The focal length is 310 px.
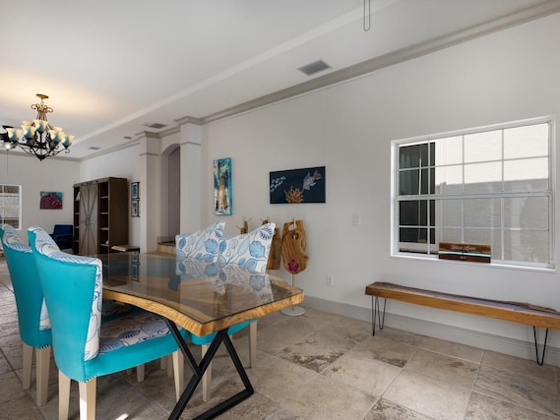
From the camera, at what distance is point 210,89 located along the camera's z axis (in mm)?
4083

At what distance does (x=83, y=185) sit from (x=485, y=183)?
860cm

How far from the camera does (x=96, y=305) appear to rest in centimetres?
146

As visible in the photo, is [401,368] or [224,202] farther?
[224,202]

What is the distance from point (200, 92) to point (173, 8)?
5.40 ft

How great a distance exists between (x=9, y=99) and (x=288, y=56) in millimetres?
4299

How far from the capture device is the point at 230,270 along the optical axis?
7.68ft

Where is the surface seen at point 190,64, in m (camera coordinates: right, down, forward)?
(-1.00, -1.63, 3.57)

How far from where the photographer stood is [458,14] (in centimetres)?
246

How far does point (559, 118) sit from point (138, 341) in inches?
128

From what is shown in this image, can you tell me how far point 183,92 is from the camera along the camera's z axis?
4.36 metres

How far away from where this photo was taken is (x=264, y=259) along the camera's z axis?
96.1 inches

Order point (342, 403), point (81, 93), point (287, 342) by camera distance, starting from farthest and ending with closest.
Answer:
1. point (81, 93)
2. point (287, 342)
3. point (342, 403)

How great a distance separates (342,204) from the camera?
3556mm

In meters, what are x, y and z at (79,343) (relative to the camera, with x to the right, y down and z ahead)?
(-0.91, 0.61, 1.47)

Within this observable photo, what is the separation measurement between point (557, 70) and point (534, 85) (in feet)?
0.52

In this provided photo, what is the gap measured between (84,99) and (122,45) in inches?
78.8

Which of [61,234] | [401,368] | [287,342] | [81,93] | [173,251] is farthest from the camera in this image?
[61,234]

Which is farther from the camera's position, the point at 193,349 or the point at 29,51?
the point at 29,51

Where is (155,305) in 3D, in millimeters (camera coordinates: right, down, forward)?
(-587, 453, 1517)

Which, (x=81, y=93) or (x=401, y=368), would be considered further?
(x=81, y=93)

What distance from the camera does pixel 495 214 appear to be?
2749 millimetres

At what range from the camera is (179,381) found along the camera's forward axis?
6.19ft
